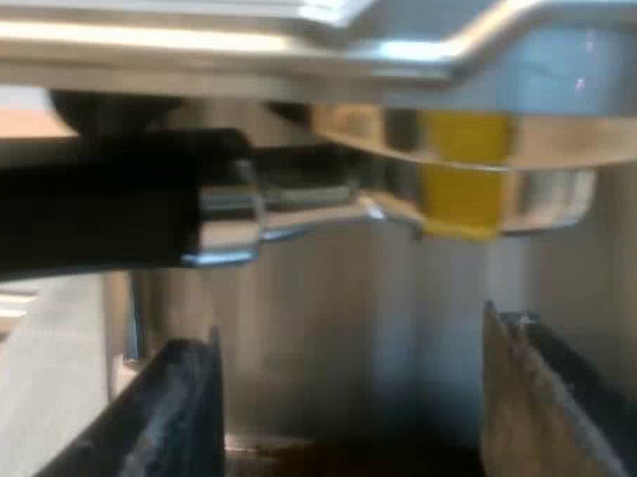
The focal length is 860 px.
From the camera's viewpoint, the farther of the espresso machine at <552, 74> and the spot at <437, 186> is the spot at <437, 186>.
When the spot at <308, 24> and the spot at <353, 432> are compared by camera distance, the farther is the spot at <353, 432>.
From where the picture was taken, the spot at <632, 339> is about 10.3 inches away.
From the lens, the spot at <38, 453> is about 11.7 inches away.
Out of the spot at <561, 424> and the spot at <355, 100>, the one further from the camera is the spot at <355, 100>.
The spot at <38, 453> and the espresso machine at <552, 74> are 9.6 inches apart.
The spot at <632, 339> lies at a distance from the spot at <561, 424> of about 7.2 inches.
